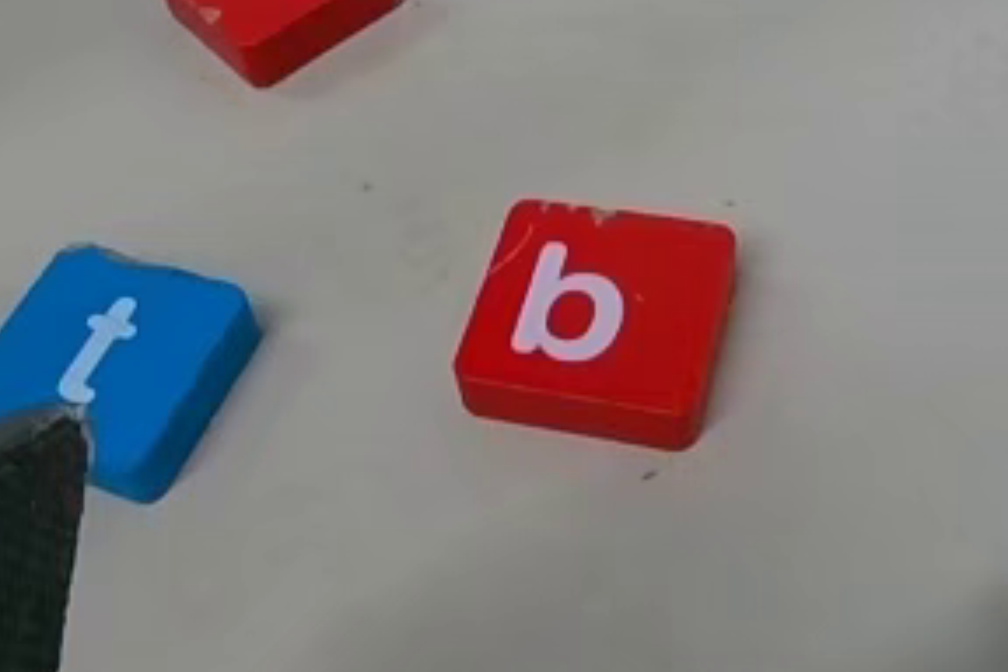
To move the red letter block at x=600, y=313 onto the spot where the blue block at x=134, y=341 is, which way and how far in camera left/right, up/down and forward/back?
0.059 m to the left, 0.004 m down, 0.010 m forward
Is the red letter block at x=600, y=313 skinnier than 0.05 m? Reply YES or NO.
YES
